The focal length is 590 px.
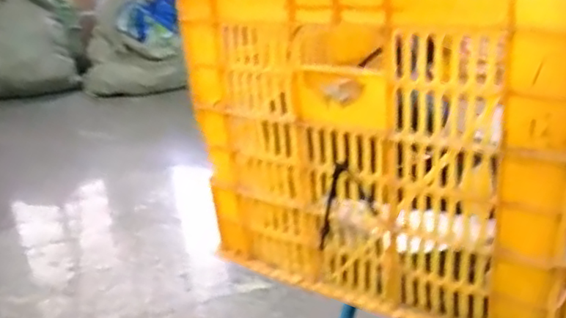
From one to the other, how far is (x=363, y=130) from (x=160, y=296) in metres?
1.262

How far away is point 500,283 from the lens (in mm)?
464

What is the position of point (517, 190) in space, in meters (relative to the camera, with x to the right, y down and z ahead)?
(0.179, 0.024, 0.429)

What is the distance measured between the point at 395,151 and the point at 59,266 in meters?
1.709

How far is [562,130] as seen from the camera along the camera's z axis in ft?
1.309

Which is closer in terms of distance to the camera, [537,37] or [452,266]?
[537,37]

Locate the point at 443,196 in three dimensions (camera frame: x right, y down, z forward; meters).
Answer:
(0.134, 0.031, 0.474)

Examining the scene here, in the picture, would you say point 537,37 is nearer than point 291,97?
Yes

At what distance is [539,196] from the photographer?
421 millimetres

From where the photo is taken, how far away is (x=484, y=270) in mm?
472

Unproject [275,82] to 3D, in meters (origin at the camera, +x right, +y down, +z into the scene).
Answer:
(-0.005, -0.069, 0.558)

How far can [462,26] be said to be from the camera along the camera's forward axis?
0.423 meters

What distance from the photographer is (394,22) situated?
0.457 meters

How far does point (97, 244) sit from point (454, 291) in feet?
6.485

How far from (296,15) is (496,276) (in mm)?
277

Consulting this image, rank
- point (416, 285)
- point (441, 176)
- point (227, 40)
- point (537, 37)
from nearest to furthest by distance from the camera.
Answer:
point (537, 37)
point (441, 176)
point (416, 285)
point (227, 40)

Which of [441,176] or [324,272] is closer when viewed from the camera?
[441,176]

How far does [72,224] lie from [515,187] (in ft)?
7.269

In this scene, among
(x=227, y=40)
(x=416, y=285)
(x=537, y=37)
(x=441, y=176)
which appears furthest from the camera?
(x=227, y=40)

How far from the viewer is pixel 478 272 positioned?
476 millimetres

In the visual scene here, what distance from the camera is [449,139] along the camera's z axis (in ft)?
1.497

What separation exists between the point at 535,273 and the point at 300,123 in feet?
0.802

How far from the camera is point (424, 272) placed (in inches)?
20.09
